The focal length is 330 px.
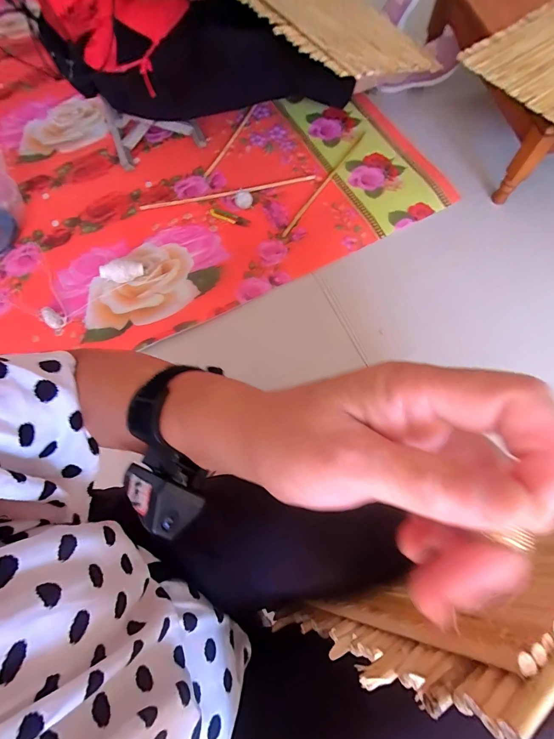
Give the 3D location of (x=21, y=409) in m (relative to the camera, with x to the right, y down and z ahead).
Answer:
(-0.170, 0.027, 0.223)

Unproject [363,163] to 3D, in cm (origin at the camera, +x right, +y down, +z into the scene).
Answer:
(26.4, -62.6, 101.8)

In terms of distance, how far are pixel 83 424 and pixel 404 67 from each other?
112.6cm

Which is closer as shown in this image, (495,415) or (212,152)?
(495,415)

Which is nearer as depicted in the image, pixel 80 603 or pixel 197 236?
pixel 80 603

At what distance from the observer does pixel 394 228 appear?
0.929 m

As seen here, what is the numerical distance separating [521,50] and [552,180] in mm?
303

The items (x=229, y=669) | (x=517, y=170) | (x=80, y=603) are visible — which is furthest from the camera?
(x=517, y=170)

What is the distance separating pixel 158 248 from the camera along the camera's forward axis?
955 mm

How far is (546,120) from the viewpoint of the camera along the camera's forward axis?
712 millimetres

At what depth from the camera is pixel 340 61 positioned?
0.733 metres

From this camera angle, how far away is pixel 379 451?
114 mm

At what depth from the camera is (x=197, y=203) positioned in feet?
3.295

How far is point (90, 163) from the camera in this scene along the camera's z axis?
1038 mm

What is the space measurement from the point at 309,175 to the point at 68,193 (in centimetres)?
74.1

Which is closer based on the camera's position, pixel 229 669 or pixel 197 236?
pixel 229 669

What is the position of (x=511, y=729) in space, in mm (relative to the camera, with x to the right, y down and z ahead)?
(97, 149, 139)

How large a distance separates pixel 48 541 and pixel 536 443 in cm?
26.8

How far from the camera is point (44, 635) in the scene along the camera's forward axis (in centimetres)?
18.7

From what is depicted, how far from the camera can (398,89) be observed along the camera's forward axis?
44.04 inches

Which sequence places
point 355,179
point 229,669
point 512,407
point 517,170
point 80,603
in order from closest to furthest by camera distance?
point 512,407
point 80,603
point 229,669
point 517,170
point 355,179

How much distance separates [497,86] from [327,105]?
0.513 m

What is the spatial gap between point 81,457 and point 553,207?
1.211 meters
